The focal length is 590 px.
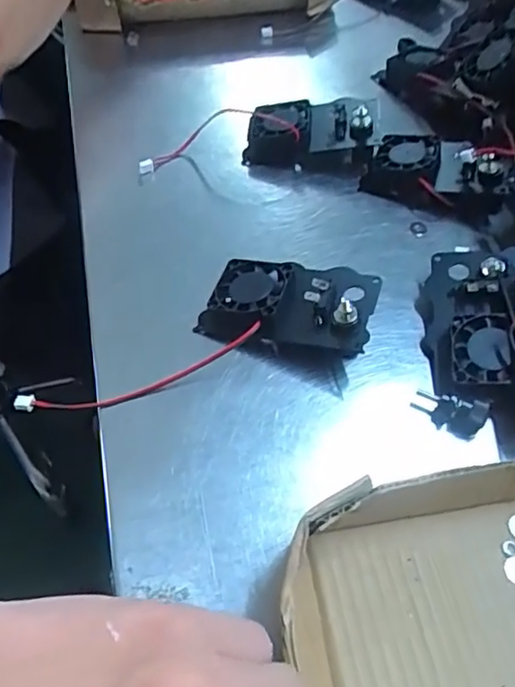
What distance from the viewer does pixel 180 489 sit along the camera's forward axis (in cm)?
27.0

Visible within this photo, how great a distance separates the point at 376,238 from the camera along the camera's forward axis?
1.234 feet

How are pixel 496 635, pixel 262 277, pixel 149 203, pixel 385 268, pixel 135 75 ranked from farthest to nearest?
pixel 135 75
pixel 149 203
pixel 385 268
pixel 262 277
pixel 496 635

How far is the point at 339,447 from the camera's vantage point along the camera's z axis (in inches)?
11.36

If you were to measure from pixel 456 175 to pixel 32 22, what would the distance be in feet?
0.894

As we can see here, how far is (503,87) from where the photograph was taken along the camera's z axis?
38.3 centimetres

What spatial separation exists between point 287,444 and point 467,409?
3.52 inches

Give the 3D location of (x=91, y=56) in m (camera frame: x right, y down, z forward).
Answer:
(-0.135, -0.234, 0.497)

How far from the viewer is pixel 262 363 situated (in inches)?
12.43

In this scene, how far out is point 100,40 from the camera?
1.620 feet

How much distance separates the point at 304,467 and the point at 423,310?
11.6 centimetres

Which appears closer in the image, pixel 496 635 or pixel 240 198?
pixel 496 635

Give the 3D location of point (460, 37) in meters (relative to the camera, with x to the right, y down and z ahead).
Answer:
(0.157, -0.236, 0.468)

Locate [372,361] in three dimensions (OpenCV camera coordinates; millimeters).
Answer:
(61, 10, 316)

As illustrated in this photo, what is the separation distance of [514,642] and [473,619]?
0.058 ft

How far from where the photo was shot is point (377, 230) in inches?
14.87

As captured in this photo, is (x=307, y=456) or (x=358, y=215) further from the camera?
(x=358, y=215)

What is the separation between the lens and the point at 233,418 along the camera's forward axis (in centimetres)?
29.6

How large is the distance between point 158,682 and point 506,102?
1.264ft

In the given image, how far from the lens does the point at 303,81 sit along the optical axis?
1.668 ft

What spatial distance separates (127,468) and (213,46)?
36.0 cm

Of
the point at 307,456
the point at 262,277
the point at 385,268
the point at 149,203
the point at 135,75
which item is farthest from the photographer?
the point at 135,75
